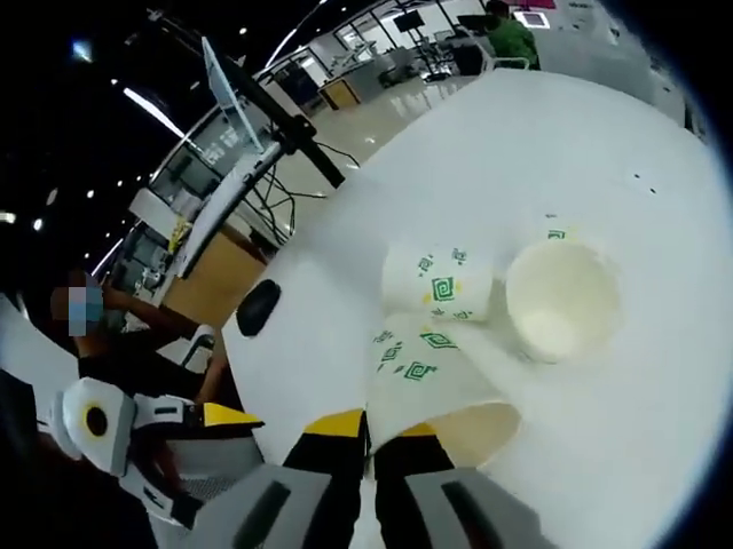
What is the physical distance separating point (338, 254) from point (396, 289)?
16.9 centimetres

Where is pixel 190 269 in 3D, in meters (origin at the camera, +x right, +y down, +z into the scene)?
(-0.283, -0.039, 0.306)

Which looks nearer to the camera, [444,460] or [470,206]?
[444,460]

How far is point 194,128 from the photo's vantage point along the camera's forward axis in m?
3.485

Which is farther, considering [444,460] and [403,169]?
[403,169]

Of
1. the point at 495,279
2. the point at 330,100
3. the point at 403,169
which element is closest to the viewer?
the point at 495,279

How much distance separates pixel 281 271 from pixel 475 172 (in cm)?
35.2

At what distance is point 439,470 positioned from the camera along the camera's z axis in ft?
0.199

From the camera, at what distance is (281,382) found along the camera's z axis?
278 millimetres

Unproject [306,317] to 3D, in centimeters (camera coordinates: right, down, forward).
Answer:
(-8.2, 3.1, 31.1)

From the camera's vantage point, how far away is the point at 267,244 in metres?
1.933

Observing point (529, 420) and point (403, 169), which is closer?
point (529, 420)

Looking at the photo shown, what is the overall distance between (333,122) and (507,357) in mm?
4332

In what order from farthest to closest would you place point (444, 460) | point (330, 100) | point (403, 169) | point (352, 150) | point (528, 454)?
point (330, 100) → point (352, 150) → point (403, 169) → point (528, 454) → point (444, 460)

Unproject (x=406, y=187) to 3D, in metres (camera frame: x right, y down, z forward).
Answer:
(0.058, -0.165, 0.343)

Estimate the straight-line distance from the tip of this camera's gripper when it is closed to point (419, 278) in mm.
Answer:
91

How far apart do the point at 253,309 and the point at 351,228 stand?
0.197 m

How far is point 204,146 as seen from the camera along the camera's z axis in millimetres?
3853

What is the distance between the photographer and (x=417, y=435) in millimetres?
84

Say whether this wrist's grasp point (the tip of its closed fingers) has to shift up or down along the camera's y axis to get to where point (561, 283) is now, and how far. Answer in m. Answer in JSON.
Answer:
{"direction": "up", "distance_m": 0.062}

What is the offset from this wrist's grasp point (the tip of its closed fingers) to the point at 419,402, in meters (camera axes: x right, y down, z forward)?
(0.008, -0.014, -0.044)

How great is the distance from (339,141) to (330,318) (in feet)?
9.965

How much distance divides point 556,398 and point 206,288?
6.431 feet

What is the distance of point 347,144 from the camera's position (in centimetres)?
237.5

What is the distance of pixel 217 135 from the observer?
3850 millimetres

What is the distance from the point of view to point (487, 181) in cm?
26.8

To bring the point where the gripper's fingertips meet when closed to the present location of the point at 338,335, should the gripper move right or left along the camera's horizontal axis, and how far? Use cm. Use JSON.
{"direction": "left", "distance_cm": 4.5}
